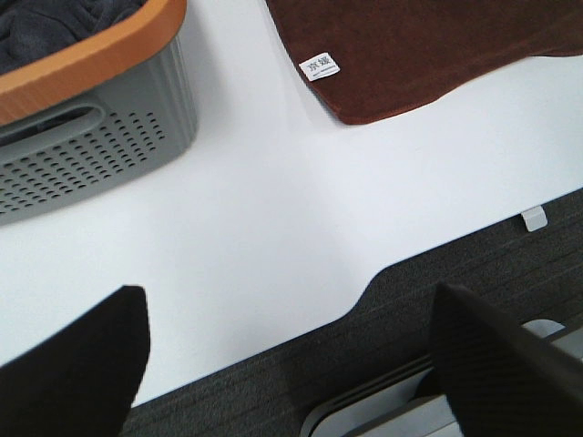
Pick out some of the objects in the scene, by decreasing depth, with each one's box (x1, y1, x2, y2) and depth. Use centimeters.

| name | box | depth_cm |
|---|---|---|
| brown towel | [267, 0, 583, 124] | 45.7 |
| gray plastic basket | [0, 37, 196, 225] | 31.5 |

